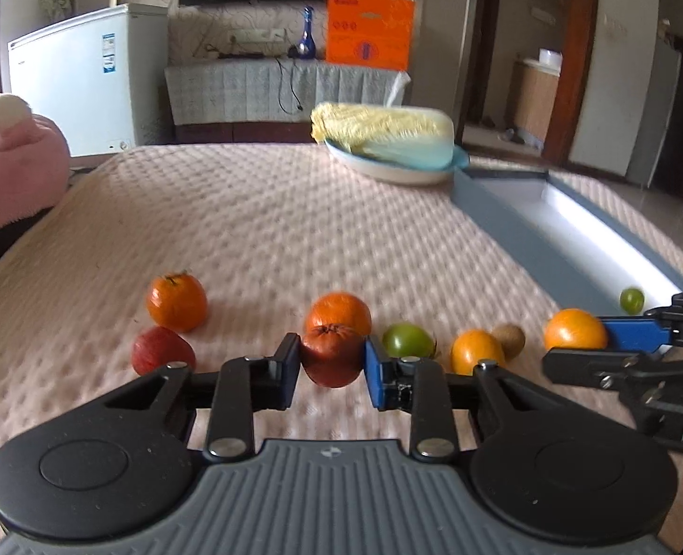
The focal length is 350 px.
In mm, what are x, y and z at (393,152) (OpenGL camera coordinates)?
(69, 165, -443)

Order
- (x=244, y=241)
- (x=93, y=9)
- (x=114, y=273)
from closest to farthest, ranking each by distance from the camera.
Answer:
1. (x=114, y=273)
2. (x=244, y=241)
3. (x=93, y=9)

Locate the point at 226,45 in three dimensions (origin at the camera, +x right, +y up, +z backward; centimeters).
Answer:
(-68.2, 138.2, -168.9)

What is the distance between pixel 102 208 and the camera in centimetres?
32.7

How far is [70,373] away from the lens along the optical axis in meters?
0.165

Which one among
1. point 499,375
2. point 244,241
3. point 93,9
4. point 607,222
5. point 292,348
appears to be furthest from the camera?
point 93,9

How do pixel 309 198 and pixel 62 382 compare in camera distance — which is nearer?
pixel 62 382

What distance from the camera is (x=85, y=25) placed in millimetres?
976

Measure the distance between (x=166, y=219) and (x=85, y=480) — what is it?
1.045 feet

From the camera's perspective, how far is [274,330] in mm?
225

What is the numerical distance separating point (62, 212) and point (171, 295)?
0.860 ft

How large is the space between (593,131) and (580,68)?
0.548 meters

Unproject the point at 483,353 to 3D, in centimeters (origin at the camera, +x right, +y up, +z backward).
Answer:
(8.0, -4.4, -18.6)

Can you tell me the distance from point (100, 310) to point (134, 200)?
183 mm

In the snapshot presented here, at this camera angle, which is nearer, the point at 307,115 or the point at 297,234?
the point at 297,234

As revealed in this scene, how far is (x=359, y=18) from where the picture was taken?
1.330 metres

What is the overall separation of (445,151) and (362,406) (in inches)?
14.43

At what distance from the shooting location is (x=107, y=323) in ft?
0.675

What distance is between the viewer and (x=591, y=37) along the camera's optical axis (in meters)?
1.611

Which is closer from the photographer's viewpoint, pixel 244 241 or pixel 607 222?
pixel 244 241

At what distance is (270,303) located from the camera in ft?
0.799

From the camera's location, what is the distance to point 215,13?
1.549 meters

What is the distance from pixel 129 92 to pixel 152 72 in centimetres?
27.8
